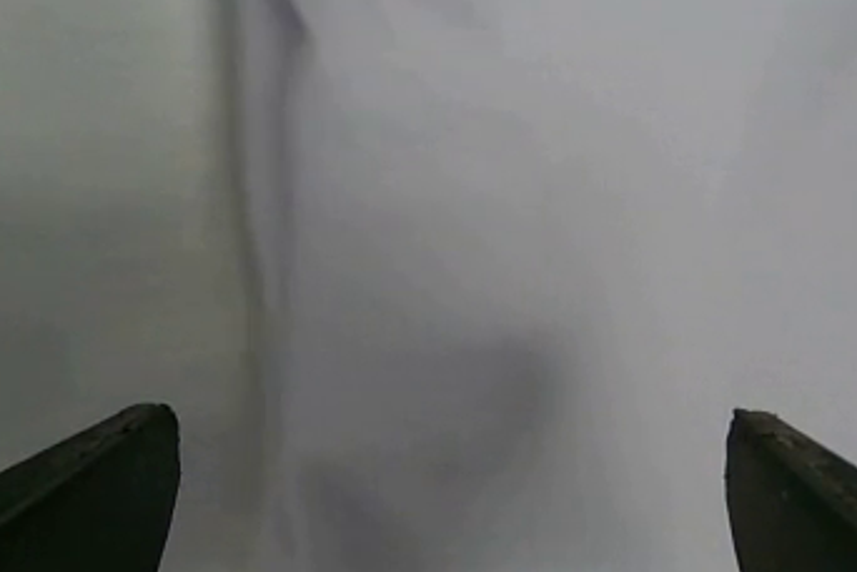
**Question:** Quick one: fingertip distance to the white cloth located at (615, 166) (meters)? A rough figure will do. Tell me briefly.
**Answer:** I'd put it at 0.10 m.

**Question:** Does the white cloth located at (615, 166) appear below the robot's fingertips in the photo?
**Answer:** No.

